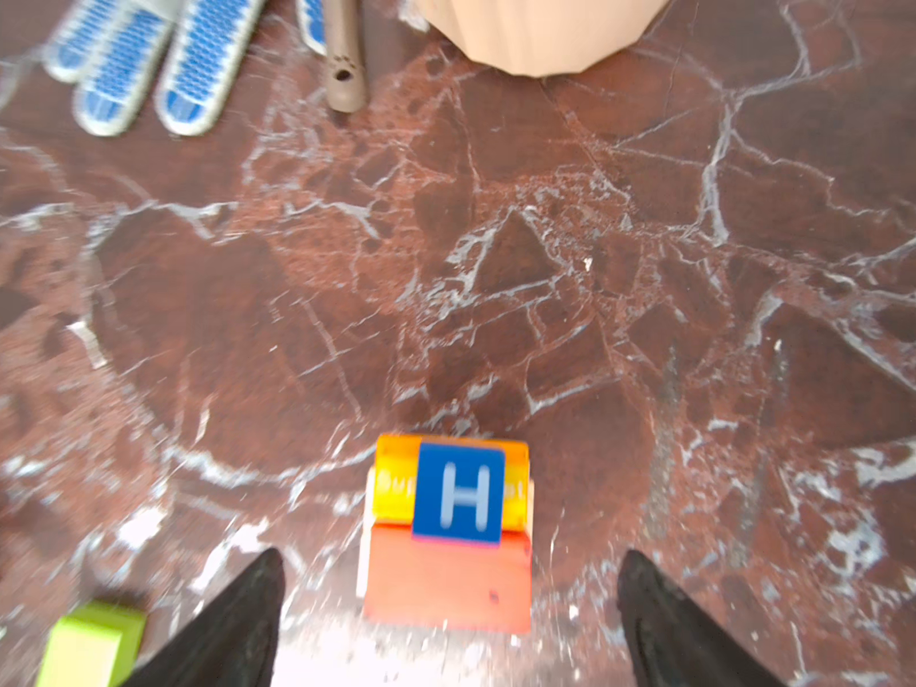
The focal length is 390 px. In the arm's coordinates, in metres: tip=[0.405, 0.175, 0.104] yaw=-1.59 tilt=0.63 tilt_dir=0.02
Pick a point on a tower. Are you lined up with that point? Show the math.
Tower: pixel (447, 536)
Going straight down, the gripper lands at: (446, 527)
Offset right in the picture ≈ 0.000 m
Offset up in the picture ≈ -0.002 m
Picture right, in the arm's axes = (cos(yaw), sin(yaw)) = (cos(-1.59), sin(-1.59)) = (-0.019, -1.000)
Picture up, in the arm's axes = (-sin(yaw), cos(yaw)) = (1.000, -0.019)
Move = offset right · picture right + offset up · picture up = 0.000 · (-0.019, -1.000) + (-0.002) · (1.000, -0.019) = (-0.002, 0.000) m
Goal = tip + move = (0.405, 0.175) + (-0.002, 0.000) = (0.403, 0.175) m
Length of the move = √((-0.002)² + 0.000²) = 0.002 m
Lined up (within 0.02 m)? 0.002 < 0.02, so yes
